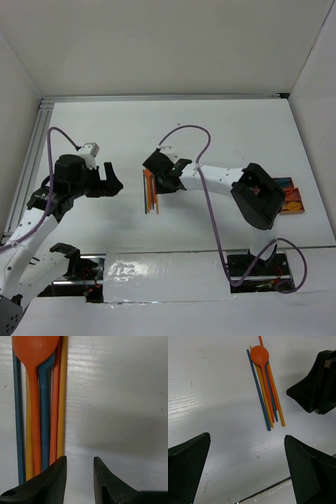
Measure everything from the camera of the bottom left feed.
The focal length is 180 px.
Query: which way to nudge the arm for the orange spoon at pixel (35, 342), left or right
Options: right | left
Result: left
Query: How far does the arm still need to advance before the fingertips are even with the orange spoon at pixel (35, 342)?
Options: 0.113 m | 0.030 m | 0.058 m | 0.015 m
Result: 0.058 m
